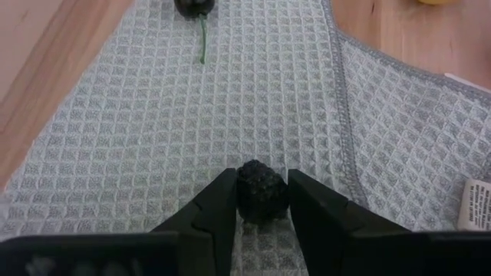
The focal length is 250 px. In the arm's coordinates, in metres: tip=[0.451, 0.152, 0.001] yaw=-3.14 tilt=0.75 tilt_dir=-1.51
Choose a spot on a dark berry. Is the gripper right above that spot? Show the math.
Dark berry: at (261, 192)
Where the gripper would land: (268, 179)
Gap right in the picture ≈ -0.004 m
Gap up in the picture ≈ -0.007 m
Picture right, in the arm's axes = (cos(yaw), sin(yaw)) = (cos(-3.14), sin(-3.14)) = (-1.000, -0.002)
Picture up, in the arm's axes = (-sin(yaw), cos(yaw)) = (0.002, -1.000)
Move = gap right * picture right + gap up * picture up = -0.004 * (-1.000, -0.002) + (-0.007) * (0.002, -1.000) = (0.004, 0.007) m
Goal = tip + move = (0.451, 0.152) + (0.004, 0.007) = (0.455, 0.159) m
Distance to move = sqrt(0.004^2 + 0.007^2) = 0.008 m
Lined up (within 0.02 m)? 0.008 < 0.02, so yes
